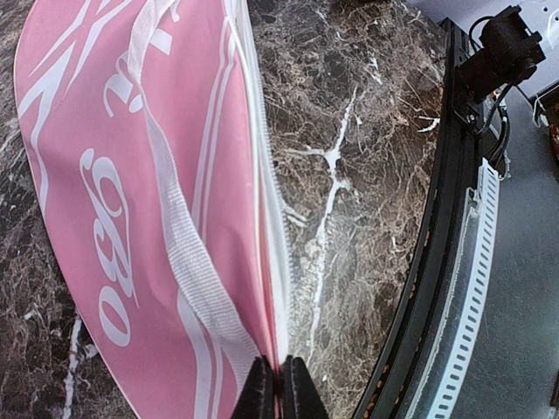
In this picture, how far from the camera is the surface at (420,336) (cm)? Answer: 23.8cm.
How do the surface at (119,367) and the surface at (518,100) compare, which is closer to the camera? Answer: The surface at (119,367).
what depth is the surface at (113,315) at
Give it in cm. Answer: 16.1cm.
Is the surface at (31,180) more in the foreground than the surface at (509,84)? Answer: Yes.
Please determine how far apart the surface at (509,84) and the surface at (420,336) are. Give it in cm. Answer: 34.9cm.
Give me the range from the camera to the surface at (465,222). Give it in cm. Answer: 29.0cm.
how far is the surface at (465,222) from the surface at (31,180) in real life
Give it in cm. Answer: 41.7cm.
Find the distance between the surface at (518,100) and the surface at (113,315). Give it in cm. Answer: 74.4cm.
